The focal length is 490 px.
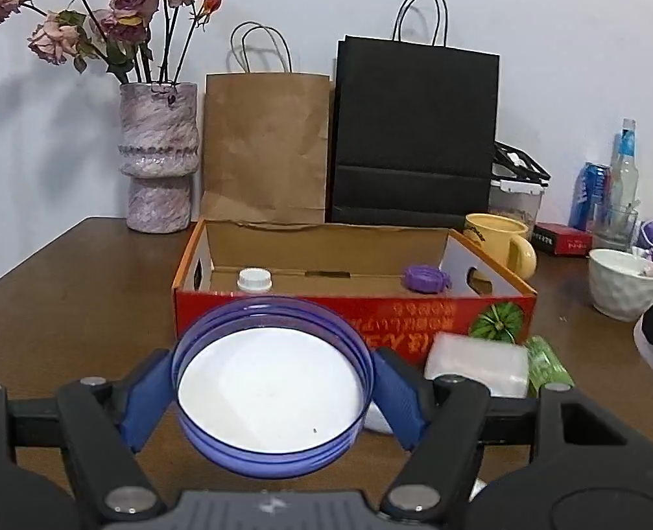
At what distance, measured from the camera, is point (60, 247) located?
2.081 ft

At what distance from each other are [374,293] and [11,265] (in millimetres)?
767

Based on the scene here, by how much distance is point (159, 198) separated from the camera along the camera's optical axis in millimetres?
725

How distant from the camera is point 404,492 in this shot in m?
0.065

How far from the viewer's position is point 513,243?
0.628 metres

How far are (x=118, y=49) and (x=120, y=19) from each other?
0.361 feet

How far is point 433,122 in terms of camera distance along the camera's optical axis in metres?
0.709

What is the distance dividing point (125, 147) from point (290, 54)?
0.317 meters

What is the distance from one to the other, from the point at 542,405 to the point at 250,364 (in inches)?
3.70

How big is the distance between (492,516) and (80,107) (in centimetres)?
90.9

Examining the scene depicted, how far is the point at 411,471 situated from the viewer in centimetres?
7.1

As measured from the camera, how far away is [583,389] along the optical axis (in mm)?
406

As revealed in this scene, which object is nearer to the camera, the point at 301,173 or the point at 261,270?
the point at 261,270

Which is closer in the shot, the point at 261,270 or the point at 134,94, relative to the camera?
the point at 261,270

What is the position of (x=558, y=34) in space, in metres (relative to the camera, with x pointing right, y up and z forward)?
(0.455, 0.427, 0.771)

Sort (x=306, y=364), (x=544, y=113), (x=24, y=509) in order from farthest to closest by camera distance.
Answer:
(x=544, y=113) → (x=306, y=364) → (x=24, y=509)

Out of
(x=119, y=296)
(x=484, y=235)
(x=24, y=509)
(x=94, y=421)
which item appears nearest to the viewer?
(x=24, y=509)

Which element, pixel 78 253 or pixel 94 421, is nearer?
pixel 94 421

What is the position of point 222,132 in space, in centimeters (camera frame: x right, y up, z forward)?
(-16.7, 21.6, 75.7)

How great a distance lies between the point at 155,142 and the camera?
67.9 cm

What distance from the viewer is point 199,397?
14.3 cm

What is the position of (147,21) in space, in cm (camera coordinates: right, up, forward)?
(-23.9, 33.3, 57.0)

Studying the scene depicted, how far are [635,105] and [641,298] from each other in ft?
1.750
